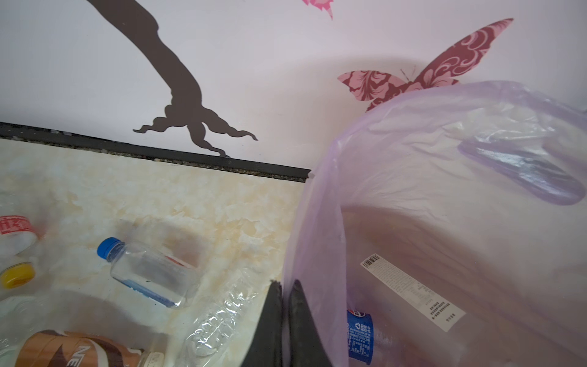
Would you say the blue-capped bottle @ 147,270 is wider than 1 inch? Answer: yes
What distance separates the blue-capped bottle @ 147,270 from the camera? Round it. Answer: The depth is 12 inches.
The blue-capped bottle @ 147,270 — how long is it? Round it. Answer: Approximately 6 inches.
